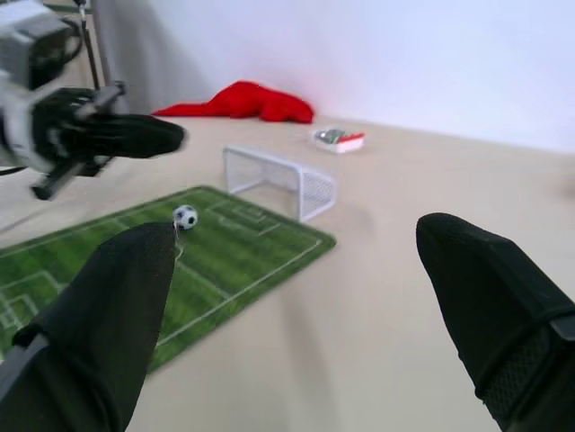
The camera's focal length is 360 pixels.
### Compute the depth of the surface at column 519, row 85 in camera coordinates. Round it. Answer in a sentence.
The surface at column 519, row 85 appears at a camera distance of 59 cm.

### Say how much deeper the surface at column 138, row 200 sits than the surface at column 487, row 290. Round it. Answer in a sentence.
Along the viewing axis, the surface at column 138, row 200 lies beyond the surface at column 487, row 290 by 31 cm.

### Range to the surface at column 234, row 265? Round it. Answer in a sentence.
Measured from the camera, the surface at column 234, row 265 is 27 cm away.

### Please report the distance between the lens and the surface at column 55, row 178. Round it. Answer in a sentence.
The camera sees the surface at column 55, row 178 at a depth of 26 cm.

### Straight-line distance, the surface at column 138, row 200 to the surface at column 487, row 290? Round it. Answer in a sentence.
In the real scene, the surface at column 138, row 200 and the surface at column 487, row 290 are separated by 37 cm, point to point.

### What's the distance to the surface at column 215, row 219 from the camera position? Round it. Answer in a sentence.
The camera's distance to the surface at column 215, row 219 comes out to 34 cm.

